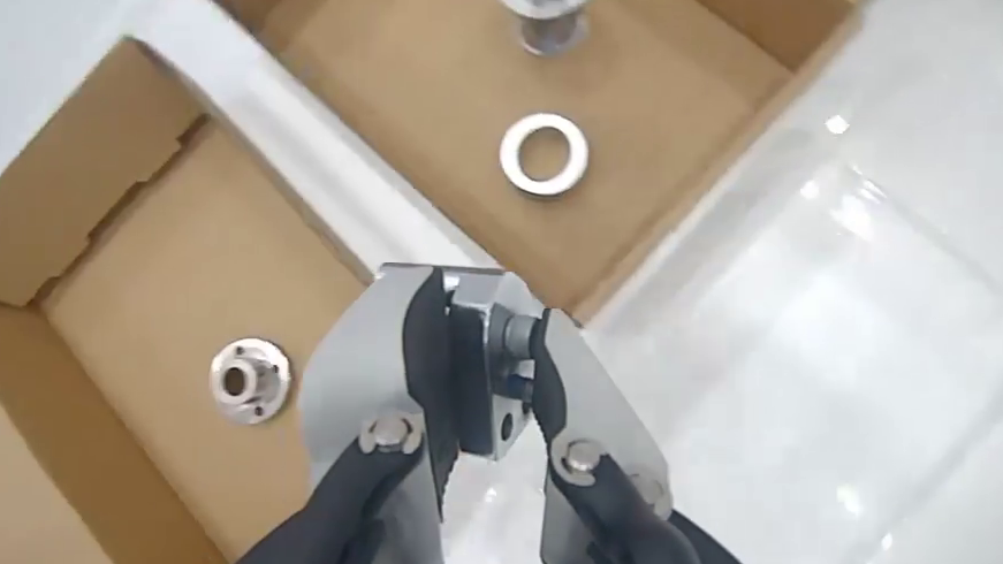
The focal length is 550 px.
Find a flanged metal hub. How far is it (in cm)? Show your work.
Location: (255, 380)
Opposite edges: (251, 337), (251, 424)
Span in the image = 424 - 337 = 87 px
Physical span ≈ 5.7 cm
Depth = focal length * physical span / span in the image = 550 * 5.7 / 87 = 36.0 cm
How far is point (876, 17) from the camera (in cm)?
30.6
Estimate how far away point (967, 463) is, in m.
0.289
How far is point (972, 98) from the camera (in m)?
0.296
